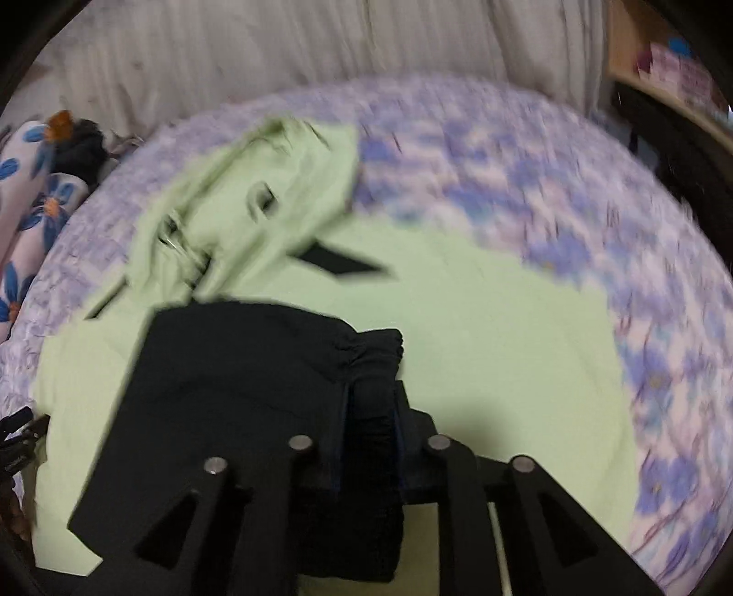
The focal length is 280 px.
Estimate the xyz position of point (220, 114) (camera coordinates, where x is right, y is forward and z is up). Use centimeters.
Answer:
(-47.9, 64.6, 65.5)

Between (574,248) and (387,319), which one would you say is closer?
(387,319)

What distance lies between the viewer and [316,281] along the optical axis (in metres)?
0.182

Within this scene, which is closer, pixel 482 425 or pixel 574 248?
pixel 482 425

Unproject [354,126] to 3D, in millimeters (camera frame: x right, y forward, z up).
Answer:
(-19, 354, 284)

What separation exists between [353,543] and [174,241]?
0.279 m

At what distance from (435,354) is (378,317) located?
0.131 ft

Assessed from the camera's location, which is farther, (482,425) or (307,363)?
(307,363)

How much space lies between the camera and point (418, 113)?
0.378m

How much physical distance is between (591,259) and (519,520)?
23.4cm

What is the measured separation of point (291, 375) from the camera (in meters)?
0.140

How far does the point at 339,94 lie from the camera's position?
522 millimetres

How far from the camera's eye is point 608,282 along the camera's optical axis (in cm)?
17.2

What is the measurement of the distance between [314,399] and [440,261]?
12.0 centimetres

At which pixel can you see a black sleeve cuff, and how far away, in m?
[376,353], 0.141 m

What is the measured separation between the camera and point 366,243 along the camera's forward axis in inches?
7.77

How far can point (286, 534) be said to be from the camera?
0.142 feet

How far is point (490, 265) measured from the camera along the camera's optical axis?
0.182 meters
